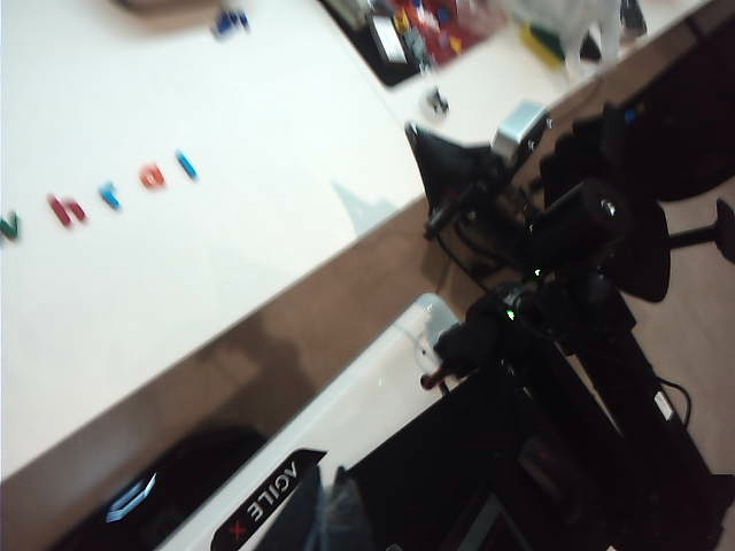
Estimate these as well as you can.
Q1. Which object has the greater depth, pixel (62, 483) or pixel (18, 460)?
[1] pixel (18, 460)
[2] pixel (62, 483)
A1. 2

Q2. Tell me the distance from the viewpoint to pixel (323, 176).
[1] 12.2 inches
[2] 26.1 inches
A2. 2

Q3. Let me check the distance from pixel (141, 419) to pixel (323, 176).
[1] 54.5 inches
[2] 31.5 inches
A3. 2

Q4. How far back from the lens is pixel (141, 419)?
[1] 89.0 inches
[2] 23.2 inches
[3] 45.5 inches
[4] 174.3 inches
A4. 3

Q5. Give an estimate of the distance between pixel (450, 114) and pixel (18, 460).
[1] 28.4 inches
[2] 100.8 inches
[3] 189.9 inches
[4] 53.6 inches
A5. 1

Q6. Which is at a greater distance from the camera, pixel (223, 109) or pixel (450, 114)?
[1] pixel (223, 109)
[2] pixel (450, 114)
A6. 2

